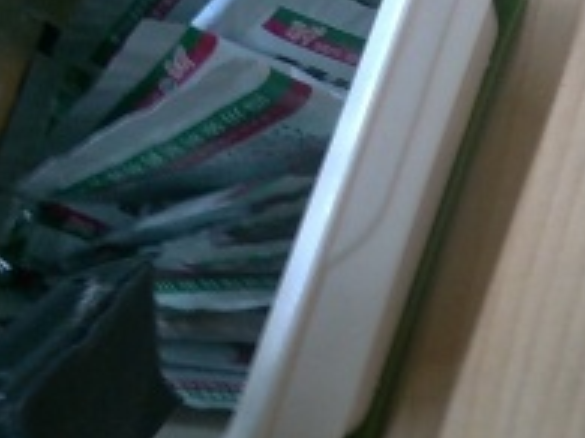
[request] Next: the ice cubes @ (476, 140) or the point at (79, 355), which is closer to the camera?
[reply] No ice cubes in view, so I can't say.
[request] Can the camera see the sachets right now? (Y/N)
[reply] Y.
[request] How much distance lies between the point at (580, 268) and the point at (208, 22), point to point? [mm]
[reply] ~93 mm
[request] How far do you reckon the point at (511, 313) is from the point at (328, 379)? [mm]
[reply] About 55 mm apart.
